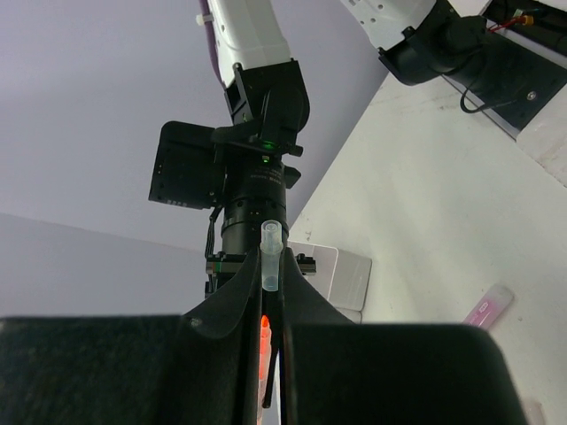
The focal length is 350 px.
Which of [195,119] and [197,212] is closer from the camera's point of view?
[195,119]

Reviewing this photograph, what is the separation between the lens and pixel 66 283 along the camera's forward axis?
2.649 feet

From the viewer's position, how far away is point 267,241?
0.14m

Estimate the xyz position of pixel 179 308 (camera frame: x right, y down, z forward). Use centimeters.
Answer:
(-28.1, 23.9, 88.1)

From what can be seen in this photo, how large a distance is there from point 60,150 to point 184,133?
2.118 ft

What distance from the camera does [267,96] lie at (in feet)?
0.95

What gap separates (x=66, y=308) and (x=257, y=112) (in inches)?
28.84

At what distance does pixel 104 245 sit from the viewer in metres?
0.92

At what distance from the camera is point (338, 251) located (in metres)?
0.56

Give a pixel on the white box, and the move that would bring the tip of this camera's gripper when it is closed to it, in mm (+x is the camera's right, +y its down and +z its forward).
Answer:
(346, 276), offset (103, 76, 418)

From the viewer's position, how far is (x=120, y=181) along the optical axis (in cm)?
84.8

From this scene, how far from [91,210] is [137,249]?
0.16 meters

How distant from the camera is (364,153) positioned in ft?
2.28

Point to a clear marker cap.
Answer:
(271, 251)

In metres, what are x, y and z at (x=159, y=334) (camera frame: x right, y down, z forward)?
(-0.013, 0.012, 0.036)

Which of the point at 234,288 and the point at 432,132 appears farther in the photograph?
the point at 432,132

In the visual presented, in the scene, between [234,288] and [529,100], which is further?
[529,100]

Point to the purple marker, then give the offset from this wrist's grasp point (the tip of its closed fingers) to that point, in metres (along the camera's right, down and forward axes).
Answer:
(485, 308), offset (0.223, 0.078, 0.227)

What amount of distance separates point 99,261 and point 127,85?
0.46 m

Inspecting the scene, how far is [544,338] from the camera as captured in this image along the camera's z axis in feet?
1.05

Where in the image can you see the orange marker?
[263, 350]
